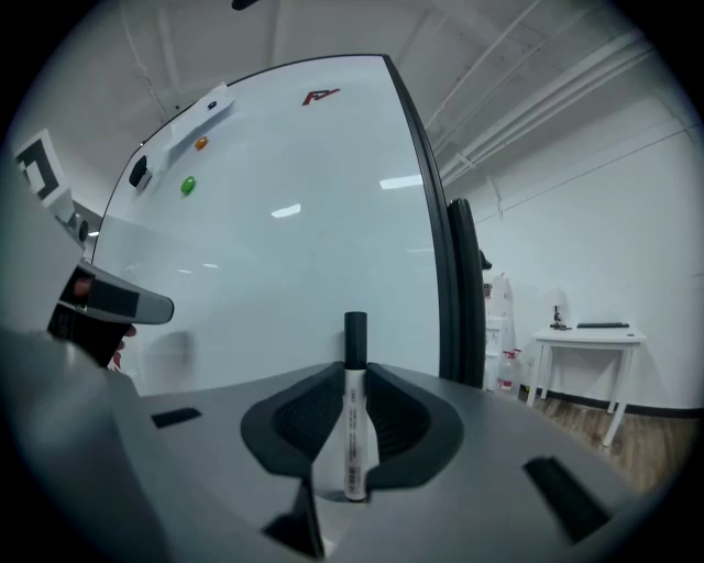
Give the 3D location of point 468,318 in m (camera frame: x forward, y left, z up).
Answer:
(0.125, -0.097, -0.032)

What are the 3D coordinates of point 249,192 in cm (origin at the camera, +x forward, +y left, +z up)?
(16.4, 12.4, 10.4)

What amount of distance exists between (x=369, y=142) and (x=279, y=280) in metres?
0.191

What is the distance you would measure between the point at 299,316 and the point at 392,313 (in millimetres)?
80

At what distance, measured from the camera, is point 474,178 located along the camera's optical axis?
6.776 feet

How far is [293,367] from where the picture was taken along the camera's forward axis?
135mm

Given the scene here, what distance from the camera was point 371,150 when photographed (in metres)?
0.166

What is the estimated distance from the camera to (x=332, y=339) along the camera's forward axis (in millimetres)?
137

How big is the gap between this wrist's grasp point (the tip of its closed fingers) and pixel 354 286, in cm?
6.1

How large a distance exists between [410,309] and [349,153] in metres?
0.184

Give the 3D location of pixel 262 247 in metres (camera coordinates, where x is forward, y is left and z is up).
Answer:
(0.152, 0.092, 0.033)

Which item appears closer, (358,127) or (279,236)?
(279,236)

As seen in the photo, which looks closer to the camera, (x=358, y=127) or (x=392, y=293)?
(x=392, y=293)

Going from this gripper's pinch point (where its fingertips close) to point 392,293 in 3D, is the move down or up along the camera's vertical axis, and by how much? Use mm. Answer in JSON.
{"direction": "up", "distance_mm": 43}

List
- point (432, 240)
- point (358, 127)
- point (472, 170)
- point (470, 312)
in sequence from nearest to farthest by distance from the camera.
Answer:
point (470, 312) → point (432, 240) → point (358, 127) → point (472, 170)

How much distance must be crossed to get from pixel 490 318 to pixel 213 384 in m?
2.377

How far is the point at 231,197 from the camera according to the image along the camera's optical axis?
0.165 m

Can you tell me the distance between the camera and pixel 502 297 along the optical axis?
1.605 metres

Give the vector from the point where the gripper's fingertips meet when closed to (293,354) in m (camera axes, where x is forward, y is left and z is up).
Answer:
(0.030, 0.048, -0.012)

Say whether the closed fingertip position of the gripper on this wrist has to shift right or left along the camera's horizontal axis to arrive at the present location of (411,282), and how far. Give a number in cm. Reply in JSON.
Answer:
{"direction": "right", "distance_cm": 5.7}

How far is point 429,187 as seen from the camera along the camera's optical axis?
15.4 cm

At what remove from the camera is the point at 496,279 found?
170.3cm

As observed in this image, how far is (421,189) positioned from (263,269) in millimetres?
180

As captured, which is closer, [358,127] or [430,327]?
[430,327]

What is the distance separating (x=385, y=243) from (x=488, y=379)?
227.8cm

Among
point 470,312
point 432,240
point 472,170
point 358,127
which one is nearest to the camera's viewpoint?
point 470,312

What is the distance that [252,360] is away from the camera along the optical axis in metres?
0.137
